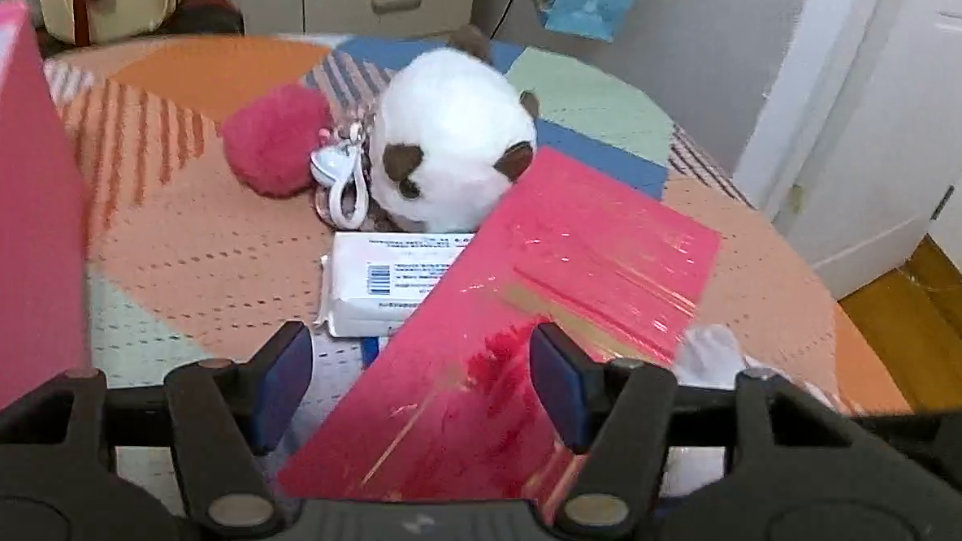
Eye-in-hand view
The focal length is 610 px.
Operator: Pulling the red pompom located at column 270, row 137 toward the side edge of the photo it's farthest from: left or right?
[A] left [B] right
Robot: [B]
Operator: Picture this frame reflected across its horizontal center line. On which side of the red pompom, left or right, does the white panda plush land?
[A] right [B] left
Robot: [A]
